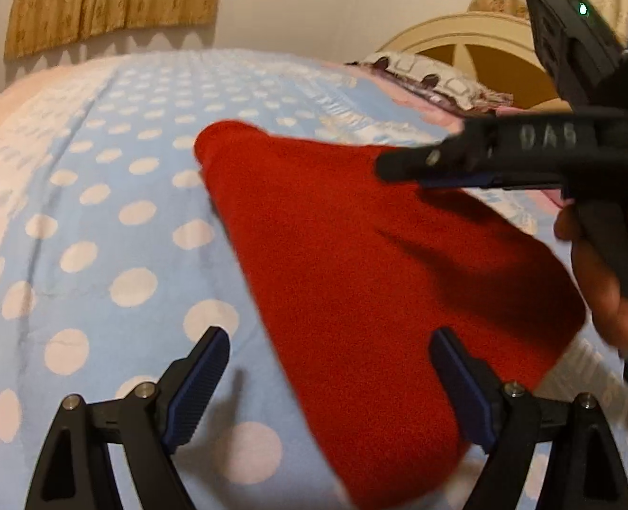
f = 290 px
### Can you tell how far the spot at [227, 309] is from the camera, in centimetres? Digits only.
14.6

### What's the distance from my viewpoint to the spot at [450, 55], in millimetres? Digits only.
1004

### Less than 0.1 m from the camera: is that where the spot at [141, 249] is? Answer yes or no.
no

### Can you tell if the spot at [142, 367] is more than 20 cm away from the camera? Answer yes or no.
no

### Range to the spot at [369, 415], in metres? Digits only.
0.099

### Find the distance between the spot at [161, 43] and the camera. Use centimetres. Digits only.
125.8

